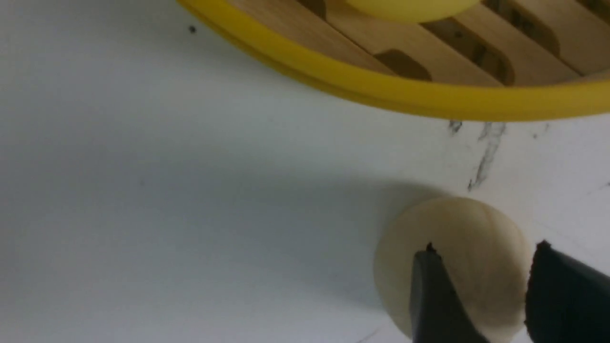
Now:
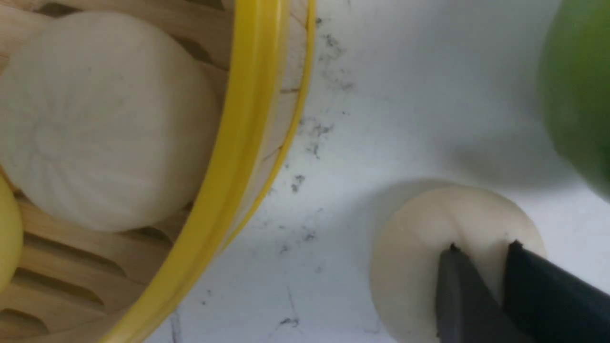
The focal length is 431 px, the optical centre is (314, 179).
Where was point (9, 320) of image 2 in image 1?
[388, 65]
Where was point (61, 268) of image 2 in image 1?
[489, 20]
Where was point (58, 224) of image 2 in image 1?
out of view
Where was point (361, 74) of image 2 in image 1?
out of view
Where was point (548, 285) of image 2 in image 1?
on the gripper
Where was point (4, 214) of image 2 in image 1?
out of view
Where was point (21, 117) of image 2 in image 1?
out of view
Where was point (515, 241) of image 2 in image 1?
on the gripper
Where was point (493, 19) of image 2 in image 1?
out of view
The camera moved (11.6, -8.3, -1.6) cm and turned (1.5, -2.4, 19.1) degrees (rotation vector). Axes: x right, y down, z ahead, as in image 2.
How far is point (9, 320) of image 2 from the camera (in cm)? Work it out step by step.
Same point in image 1: (388, 65)
Lens distortion: small
With the camera's turn undone = (388, 65) rotated by (-1.5, 2.4, -19.1) degrees = (366, 55)
Shift in x = 366 - 9 = 357 px
Pixels from centre = 366 - 314 = 52 px
Depth = (focal length * move right - pixels from centre * move ahead) / shift = (431 * 11.6 - 52 * (-1.6)) / 357 = (4999.6 - (-83.2)) / 357 = 5082.8 / 357 = 14.2 cm
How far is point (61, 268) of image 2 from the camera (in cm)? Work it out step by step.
Same point in image 1: (489, 20)
Lens distortion: small
With the camera's turn undone = (489, 20) rotated by (-1.5, 2.4, -19.1) degrees = (447, -21)
Shift in x = 447 - 61 = 386 px
Pixels from centre = 447 - 314 = 133 px
Depth = (focal length * move right - pixels from centre * move ahead) / shift = (431 * 11.6 - 133 * (-1.6)) / 386 = (4999.6 - (-212.8)) / 386 = 5212.4 / 386 = 13.5 cm
